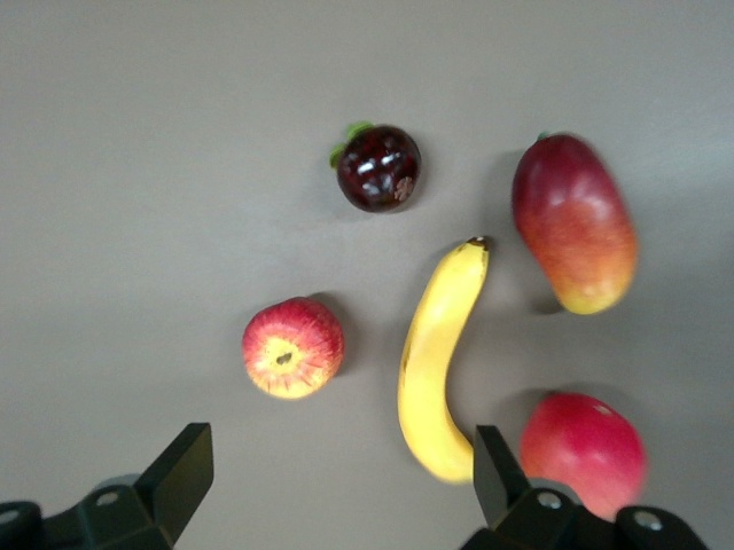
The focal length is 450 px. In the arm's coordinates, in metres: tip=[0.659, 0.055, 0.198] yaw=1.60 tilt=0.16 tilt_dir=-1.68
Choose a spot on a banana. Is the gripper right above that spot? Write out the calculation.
Banana: pixel (439, 446)
Spot straight below the gripper: (397, 340)
Error right in the image ≈ 0.033 m
Error up in the image ≈ -0.071 m
Image right, in the arm's axes = (cos(yaw), sin(yaw)) = (cos(1.60), sin(1.60)) = (-0.029, 1.000)
Image up, in the arm's axes = (-sin(yaw), cos(yaw)) = (-1.000, -0.029)
Move = error right × image right + error up × image up = 0.033 × (-0.029, 1.000) + (-0.071) × (-1.000, -0.029) = (0.070, 0.035) m
Goal = tip + move = (0.659, 0.055) + (0.070, 0.035) = (0.729, 0.090) m
Distance to move = √(0.070² + 0.035²) = 0.078 m
Lined up (within 0.02 m)? 0.078 ≥ 0.02, so no
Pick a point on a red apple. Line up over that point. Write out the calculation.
Red apple: pixel (577, 444)
Spot straight below the gripper: (397, 340)
Error right in the image ≈ 0.121 m
Error up in the image ≈ -0.054 m
Image right, in the arm's axes = (cos(yaw), sin(yaw)) = (cos(1.60), sin(1.60)) = (-0.029, 1.000)
Image up, in the arm's axes = (-sin(yaw), cos(yaw)) = (-1.000, -0.029)
Move = error right × image right + error up × image up = 0.121 × (-0.029, 1.000) + (-0.054) × (-1.000, -0.029) = (0.050, 0.123) m
Goal = tip + move = (0.659, 0.055) + (0.050, 0.123) = (0.709, 0.178) m
Distance to move = √(0.050² + 0.123²) = 0.133 m
Lined up before the move (within 0.02 m)? 0.133 ≥ 0.02, so no
